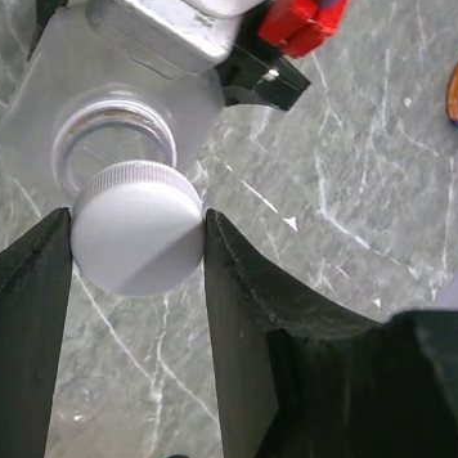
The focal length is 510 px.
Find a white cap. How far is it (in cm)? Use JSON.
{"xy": [138, 232], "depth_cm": 14.4}
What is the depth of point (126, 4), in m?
0.138
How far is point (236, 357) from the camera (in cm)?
8.9
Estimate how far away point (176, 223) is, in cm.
14.3
